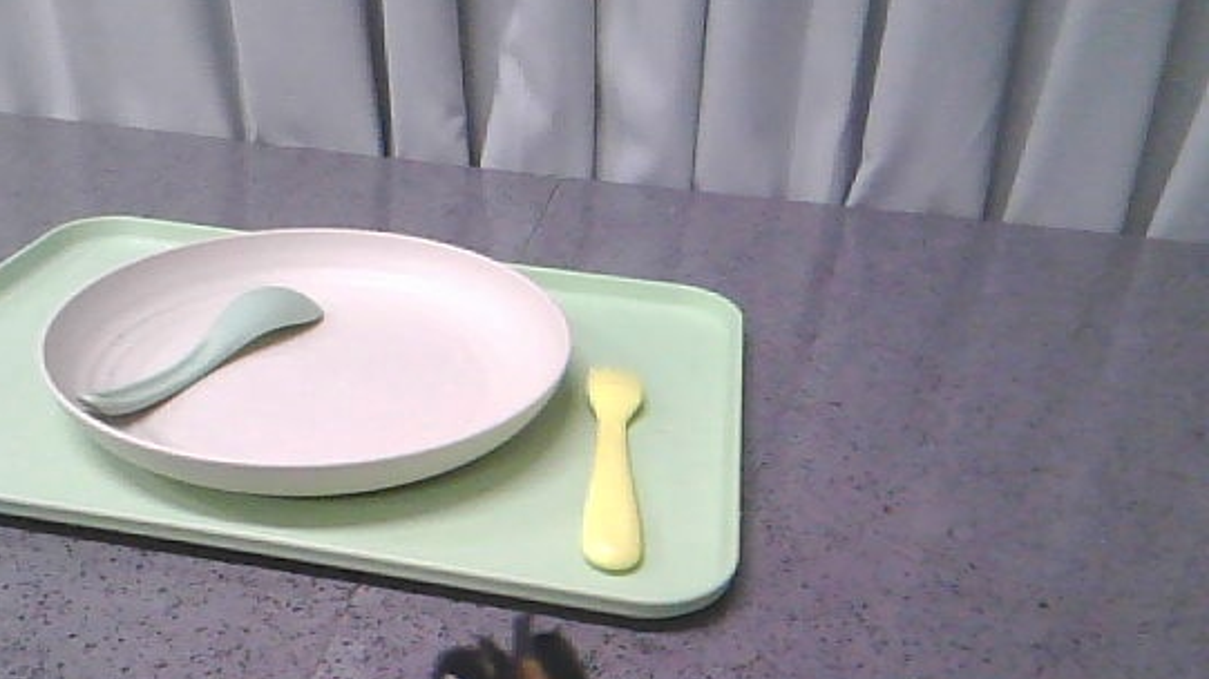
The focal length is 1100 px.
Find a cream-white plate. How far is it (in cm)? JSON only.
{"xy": [436, 351], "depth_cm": 53.2}
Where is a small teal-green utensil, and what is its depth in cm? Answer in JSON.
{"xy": [262, 309], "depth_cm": 52.5}
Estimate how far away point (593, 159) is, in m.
0.775
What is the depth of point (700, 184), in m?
0.763
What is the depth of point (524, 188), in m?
0.750
